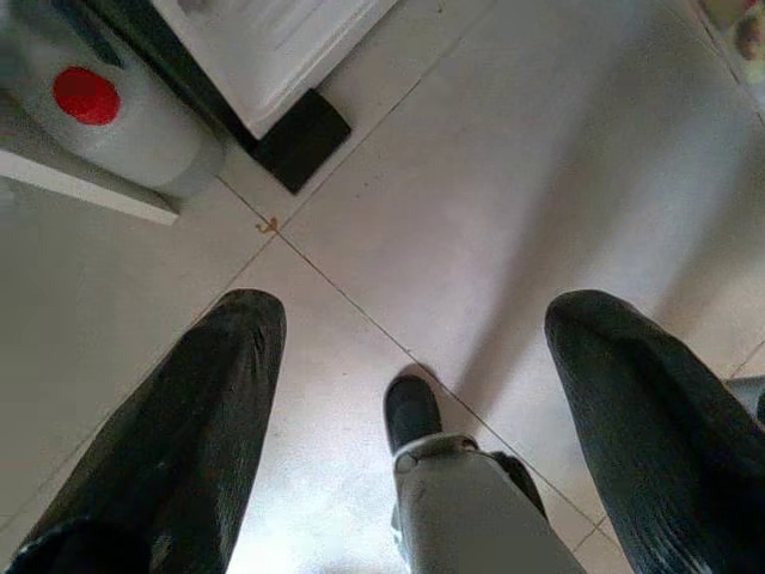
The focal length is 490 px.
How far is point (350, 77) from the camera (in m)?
0.61
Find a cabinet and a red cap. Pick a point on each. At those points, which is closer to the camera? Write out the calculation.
Cabinet: pixel (299, 138), depth: about 56.9 cm
Red cap: pixel (86, 93), depth: about 35.7 cm
Compare the depths: 35.7 < 56.9
Closer: red cap
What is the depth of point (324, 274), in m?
0.62
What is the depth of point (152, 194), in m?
0.56
